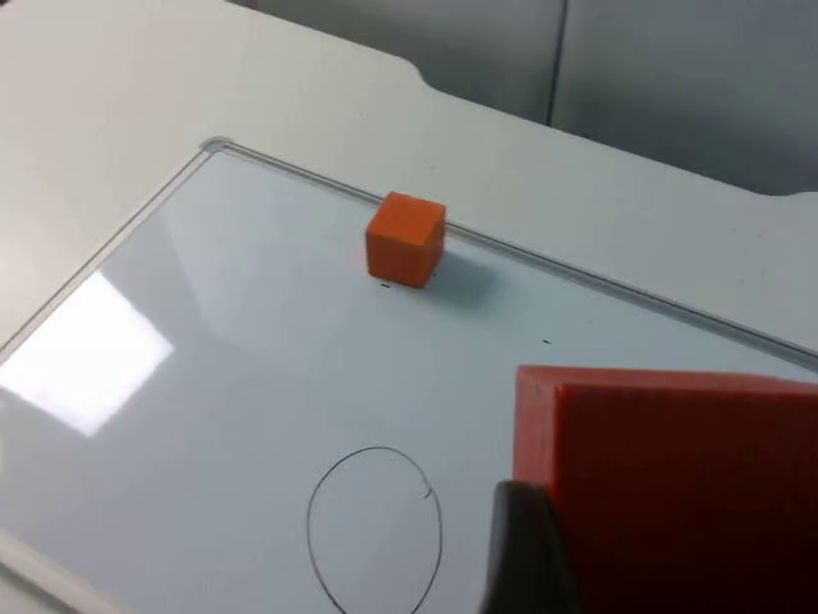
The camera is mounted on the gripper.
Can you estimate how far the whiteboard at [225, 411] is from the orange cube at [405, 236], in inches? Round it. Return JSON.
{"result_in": 7}
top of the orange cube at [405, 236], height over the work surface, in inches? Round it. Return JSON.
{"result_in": 2}
